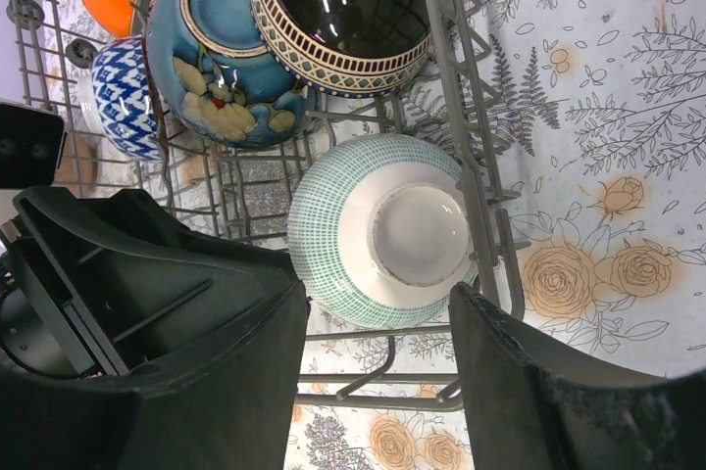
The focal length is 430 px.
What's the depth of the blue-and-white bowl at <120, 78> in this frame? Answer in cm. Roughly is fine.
34 cm.
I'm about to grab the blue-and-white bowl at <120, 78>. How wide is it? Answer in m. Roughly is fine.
About 0.05 m.
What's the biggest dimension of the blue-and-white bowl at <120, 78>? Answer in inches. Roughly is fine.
Estimated 4 in.
